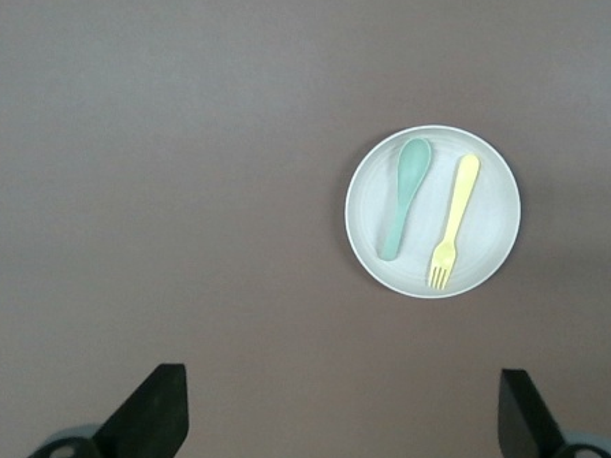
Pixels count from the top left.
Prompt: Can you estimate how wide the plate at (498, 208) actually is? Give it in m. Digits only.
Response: 0.202

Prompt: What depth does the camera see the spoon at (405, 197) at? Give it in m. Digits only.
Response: 0.611

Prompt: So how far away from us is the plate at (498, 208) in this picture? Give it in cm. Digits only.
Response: 62.1

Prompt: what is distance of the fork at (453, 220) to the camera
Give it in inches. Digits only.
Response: 24.3

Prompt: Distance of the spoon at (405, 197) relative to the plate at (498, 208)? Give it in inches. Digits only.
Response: 4.4

